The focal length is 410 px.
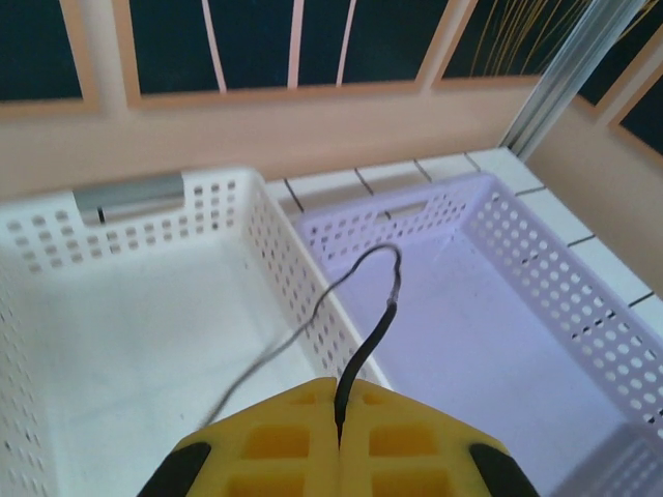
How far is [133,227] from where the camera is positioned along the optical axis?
34.1 cm

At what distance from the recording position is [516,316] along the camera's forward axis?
0.437m

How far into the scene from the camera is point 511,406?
1.205 ft

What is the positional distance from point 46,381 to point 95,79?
23.0 cm

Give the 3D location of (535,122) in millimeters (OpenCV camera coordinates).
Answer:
(329, -205, 651)

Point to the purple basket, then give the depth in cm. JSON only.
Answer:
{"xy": [580, 300], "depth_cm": 40.2}

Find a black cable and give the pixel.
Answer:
[376, 333]

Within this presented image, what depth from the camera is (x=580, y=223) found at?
0.584 meters

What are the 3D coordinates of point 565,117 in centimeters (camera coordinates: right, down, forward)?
(36.5, -20.7, 62.9)

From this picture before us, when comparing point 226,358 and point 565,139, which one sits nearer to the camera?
point 226,358

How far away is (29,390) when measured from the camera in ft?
0.884

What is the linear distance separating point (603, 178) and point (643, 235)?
0.321ft

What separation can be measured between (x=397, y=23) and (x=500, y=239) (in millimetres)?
256

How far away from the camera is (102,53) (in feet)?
1.003

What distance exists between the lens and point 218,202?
1.208 ft

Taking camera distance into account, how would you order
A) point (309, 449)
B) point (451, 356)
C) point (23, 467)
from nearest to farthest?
point (309, 449) → point (23, 467) → point (451, 356)

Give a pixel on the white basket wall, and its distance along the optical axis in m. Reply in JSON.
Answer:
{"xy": [281, 269], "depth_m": 0.358}

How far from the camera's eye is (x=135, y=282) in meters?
0.354

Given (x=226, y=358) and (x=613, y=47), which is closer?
(x=226, y=358)

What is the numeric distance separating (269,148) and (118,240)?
0.191 m
